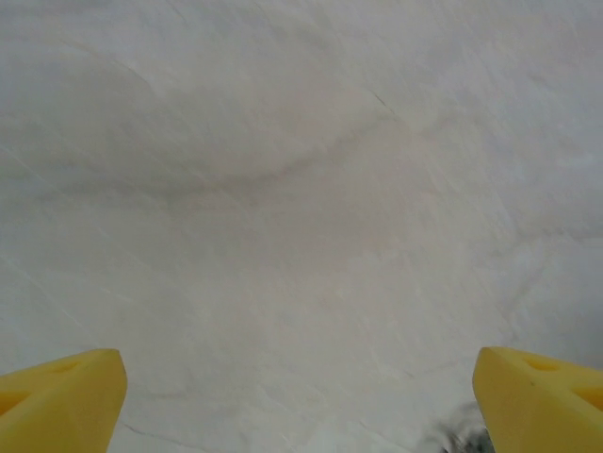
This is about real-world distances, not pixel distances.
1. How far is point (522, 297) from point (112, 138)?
30.4 cm
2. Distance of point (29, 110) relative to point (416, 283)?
24.8 cm
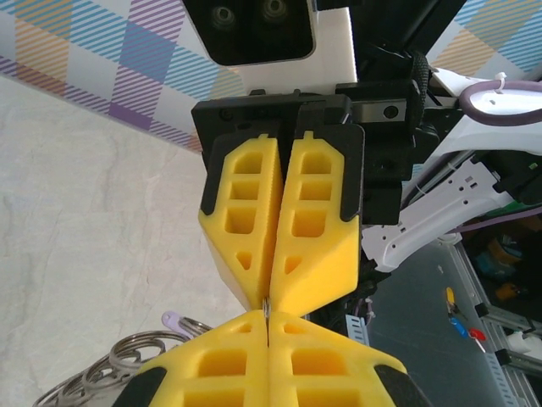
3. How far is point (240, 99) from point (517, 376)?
91.5 cm
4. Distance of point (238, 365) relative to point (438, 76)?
27.9 cm
